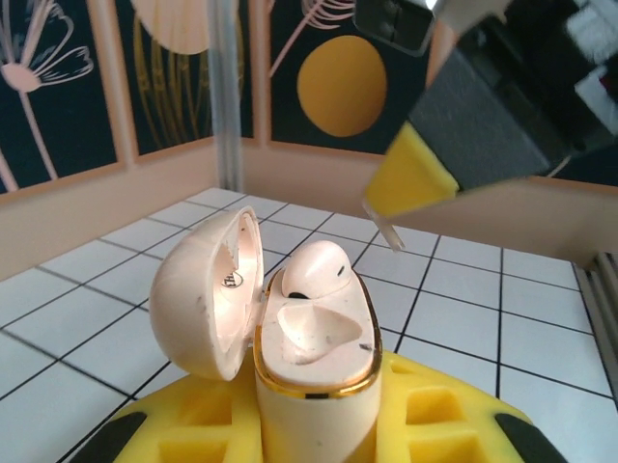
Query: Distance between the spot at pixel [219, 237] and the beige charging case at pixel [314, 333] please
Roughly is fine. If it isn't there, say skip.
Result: About 24 mm.
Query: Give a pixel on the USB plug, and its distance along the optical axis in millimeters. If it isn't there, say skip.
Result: skip
